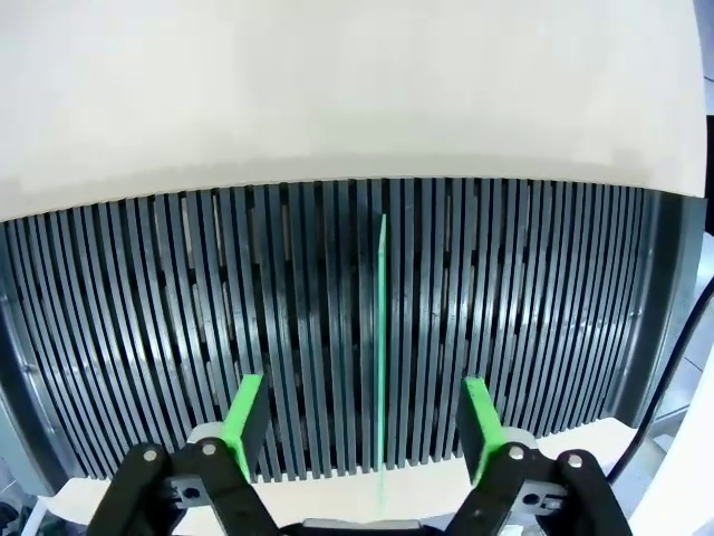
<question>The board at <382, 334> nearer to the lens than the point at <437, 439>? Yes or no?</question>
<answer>Yes</answer>
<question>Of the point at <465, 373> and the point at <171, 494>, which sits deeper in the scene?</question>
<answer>The point at <465, 373></answer>
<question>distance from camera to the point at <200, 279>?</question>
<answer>Around 7.2 inches</answer>
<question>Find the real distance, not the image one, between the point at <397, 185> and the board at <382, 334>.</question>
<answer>Around 2.9 inches</answer>
